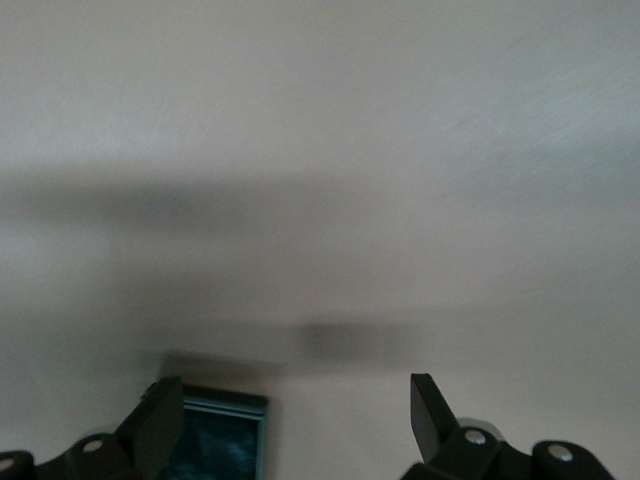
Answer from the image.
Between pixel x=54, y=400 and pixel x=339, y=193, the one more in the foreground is pixel x=339, y=193.
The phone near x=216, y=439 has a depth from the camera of 21.1cm.
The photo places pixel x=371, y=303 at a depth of 20.7cm.
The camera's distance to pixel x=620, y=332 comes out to 19.6cm.
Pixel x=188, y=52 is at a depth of 19.3cm.
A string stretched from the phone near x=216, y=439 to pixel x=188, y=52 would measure 20.5cm.
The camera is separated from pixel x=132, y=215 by 21.1cm.
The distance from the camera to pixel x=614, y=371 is 20.0cm.
